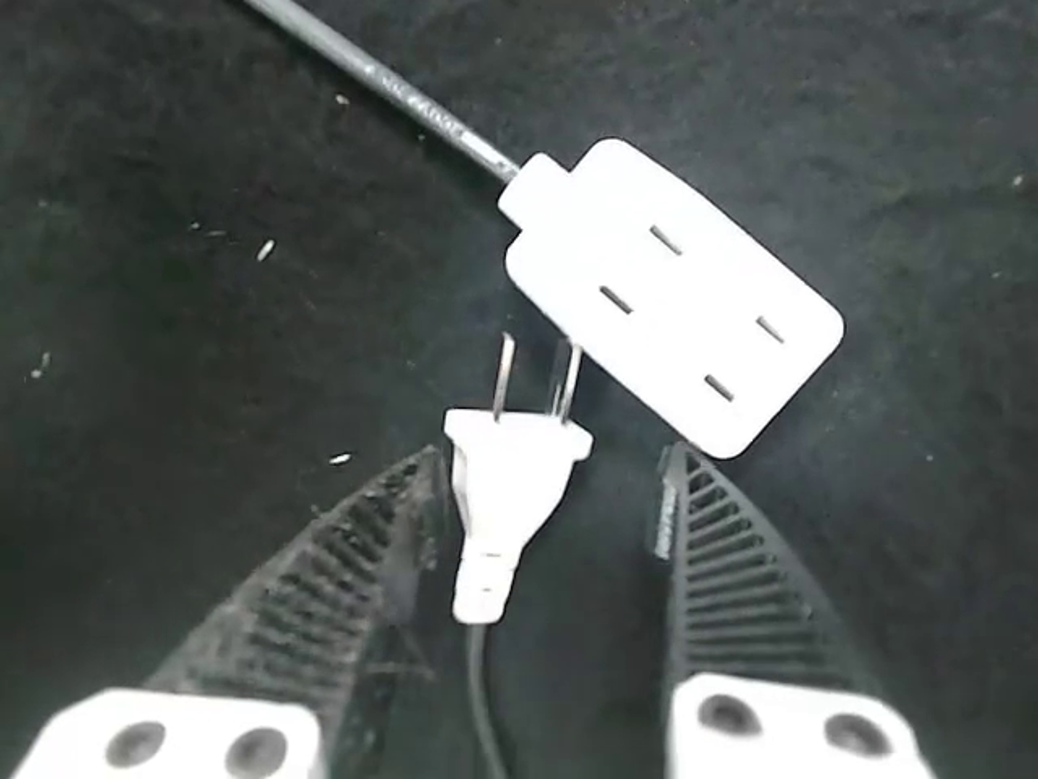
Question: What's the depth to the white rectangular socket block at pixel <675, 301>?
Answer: ~11.6 centimeters

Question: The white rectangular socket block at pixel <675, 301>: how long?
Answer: ~5.7 centimeters

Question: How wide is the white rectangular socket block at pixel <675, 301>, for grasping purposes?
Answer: ~3.0 centimeters

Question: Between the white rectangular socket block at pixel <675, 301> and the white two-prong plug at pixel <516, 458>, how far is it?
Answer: ~3.7 centimeters

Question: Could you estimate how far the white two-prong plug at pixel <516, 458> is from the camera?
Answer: ~12.4 centimeters

